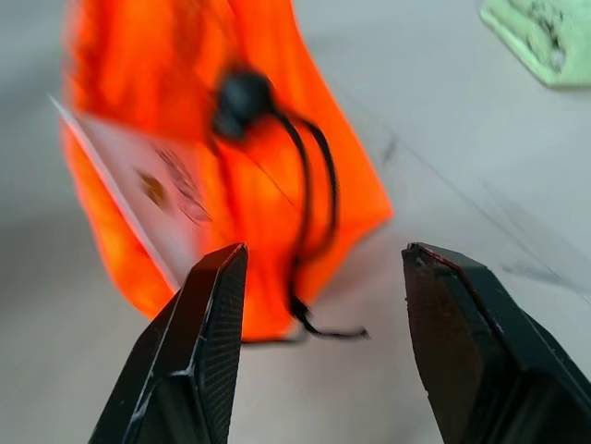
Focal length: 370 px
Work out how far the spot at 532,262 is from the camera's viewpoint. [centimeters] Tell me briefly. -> Roughly 23.6 centimeters.
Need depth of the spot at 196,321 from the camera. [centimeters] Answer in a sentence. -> That's 6.7 centimeters.
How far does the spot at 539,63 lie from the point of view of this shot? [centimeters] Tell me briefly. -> Depth: 35.1 centimeters.
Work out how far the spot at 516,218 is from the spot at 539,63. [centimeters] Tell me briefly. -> Close to 19.8 centimeters.
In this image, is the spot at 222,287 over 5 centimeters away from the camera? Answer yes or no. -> Yes
